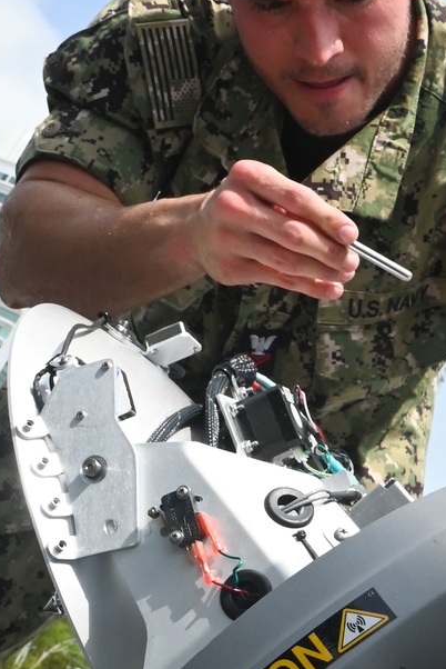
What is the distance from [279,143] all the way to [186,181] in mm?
232

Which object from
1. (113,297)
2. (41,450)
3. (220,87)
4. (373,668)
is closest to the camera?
(373,668)

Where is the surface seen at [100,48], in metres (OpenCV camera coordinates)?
(-0.25, -0.58, 2.61)

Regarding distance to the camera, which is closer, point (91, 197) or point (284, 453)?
point (284, 453)

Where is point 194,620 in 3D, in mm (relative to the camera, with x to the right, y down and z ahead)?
(-35, 350, 1473)

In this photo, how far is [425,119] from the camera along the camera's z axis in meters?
2.44

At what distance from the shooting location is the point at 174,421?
180cm

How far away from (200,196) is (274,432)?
422 mm

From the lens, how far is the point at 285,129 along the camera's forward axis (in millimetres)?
2556

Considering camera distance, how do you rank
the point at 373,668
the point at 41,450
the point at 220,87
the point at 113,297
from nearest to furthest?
the point at 373,668
the point at 41,450
the point at 113,297
the point at 220,87

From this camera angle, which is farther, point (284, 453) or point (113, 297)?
point (113, 297)

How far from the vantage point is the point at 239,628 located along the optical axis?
49.2 inches

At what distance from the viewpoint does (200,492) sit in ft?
5.04

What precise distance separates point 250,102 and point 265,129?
0.20ft

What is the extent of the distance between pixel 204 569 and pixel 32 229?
1.09 metres

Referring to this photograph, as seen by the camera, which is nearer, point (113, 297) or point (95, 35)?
point (113, 297)

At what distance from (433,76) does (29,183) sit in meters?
0.84

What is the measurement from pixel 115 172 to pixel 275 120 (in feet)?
1.11

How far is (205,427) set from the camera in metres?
1.85

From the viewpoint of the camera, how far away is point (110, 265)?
7.06 feet

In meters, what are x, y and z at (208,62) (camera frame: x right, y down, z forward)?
(-0.03, -0.55, 2.59)

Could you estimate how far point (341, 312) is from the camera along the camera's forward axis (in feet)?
8.11

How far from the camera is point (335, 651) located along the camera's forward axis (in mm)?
1195
